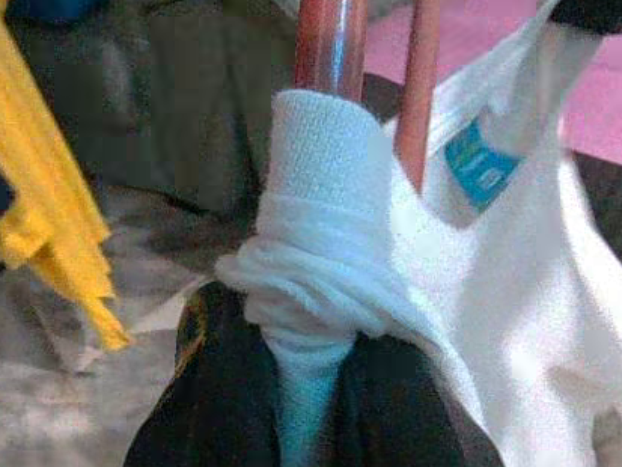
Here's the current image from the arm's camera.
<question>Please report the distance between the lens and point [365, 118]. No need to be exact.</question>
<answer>8 cm</answer>
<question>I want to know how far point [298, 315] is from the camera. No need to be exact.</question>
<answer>7 cm</answer>
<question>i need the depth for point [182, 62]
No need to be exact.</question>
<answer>102 cm</answer>
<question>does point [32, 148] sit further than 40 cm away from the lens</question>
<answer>yes</answer>
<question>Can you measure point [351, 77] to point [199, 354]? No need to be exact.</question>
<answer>4 cm</answer>
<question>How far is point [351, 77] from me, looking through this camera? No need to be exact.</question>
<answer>8 cm</answer>
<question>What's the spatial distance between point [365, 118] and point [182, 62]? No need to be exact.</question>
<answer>101 cm</answer>
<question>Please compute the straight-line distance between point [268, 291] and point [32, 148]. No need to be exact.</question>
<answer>69 cm</answer>
